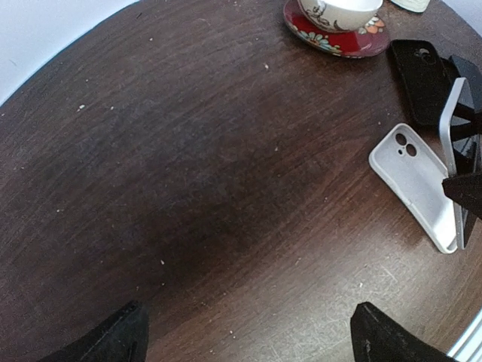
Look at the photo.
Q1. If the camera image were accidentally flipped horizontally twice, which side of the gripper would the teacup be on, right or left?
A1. right

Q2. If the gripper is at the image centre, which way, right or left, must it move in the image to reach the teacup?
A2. right

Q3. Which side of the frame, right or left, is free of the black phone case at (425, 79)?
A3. left

